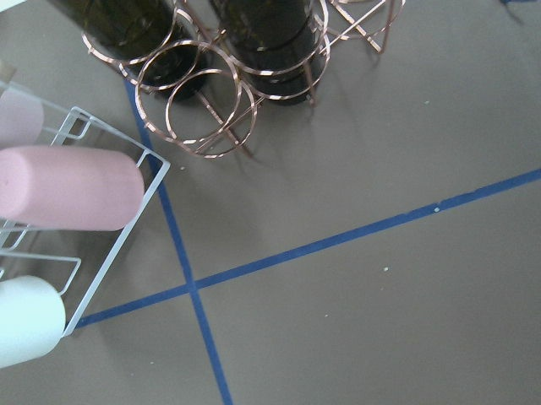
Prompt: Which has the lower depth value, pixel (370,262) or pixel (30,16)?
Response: pixel (370,262)

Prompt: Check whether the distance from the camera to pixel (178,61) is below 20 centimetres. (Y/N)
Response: N

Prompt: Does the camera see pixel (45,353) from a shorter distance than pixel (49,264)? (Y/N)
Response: Y

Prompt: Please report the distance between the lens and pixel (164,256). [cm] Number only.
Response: 42.5

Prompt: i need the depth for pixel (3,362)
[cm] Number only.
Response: 31.6

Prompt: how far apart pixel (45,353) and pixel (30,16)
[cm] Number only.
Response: 39.4

